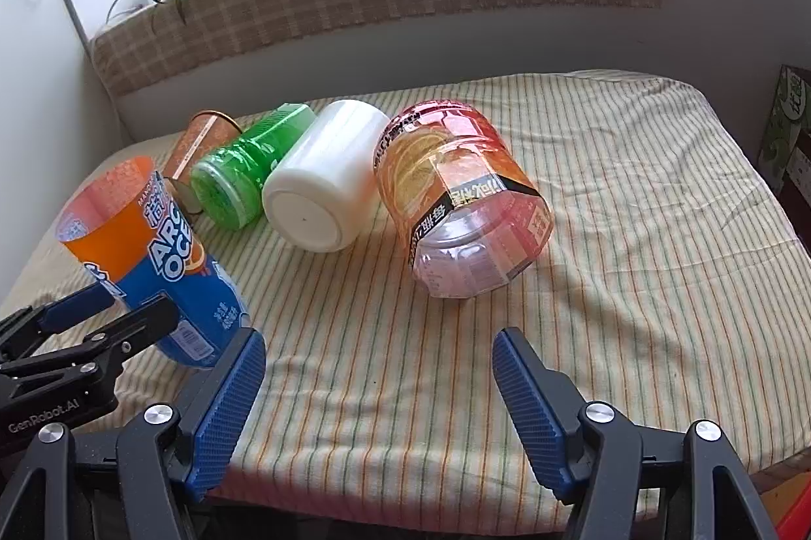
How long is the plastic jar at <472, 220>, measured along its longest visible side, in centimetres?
11.9

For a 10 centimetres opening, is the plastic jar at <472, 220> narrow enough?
yep

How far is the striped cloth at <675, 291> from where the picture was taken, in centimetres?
19.1

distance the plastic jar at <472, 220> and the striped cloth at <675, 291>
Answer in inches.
5.5

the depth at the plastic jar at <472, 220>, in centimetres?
18.8

